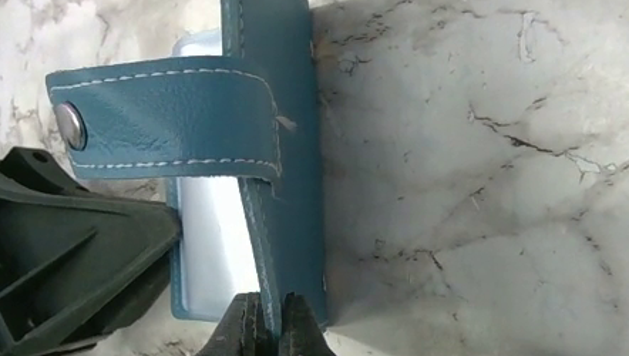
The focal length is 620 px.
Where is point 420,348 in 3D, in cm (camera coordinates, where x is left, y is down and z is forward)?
(-2.9, 4.7, 16.9)

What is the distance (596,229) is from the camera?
136 millimetres

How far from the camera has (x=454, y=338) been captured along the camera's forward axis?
161mm

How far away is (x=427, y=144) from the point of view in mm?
170

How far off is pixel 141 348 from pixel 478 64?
0.689ft

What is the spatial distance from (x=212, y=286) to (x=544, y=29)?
5.03 inches

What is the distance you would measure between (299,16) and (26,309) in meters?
0.16

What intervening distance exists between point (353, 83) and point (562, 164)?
0.07m

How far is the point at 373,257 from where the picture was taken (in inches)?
7.20

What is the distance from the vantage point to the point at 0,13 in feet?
1.50

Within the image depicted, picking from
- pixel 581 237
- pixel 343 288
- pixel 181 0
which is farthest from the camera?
pixel 181 0

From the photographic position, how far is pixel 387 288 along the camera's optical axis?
178 millimetres

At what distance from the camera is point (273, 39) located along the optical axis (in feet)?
0.53

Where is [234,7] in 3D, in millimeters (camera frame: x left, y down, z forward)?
(17, -36, 136)

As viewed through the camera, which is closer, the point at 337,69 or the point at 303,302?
the point at 303,302

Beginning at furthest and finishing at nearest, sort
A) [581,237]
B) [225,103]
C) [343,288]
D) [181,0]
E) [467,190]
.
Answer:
[181,0] → [343,288] → [467,190] → [581,237] → [225,103]

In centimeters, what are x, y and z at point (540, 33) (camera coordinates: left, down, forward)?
(-5.2, -3.3, 14.8)

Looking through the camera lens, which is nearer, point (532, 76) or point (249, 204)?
point (249, 204)

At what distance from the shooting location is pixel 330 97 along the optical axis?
0.20m

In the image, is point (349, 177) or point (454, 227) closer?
point (454, 227)

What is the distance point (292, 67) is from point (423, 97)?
0.04 m

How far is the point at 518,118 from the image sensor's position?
151 millimetres

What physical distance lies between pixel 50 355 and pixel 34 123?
0.19 meters
